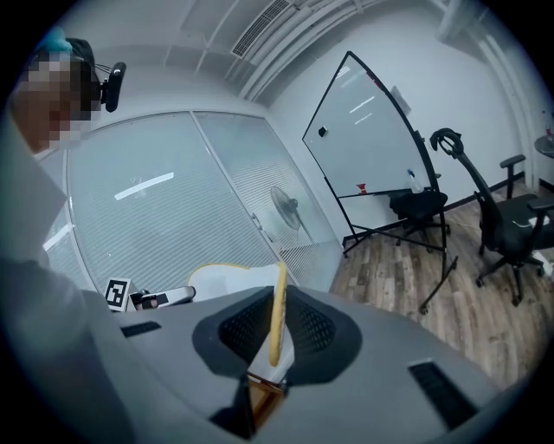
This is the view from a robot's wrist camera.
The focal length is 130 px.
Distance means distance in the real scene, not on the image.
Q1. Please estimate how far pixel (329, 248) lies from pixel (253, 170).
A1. That's roughly 4.4 feet.

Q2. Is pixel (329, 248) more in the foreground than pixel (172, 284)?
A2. no

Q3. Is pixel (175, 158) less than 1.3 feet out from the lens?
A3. no

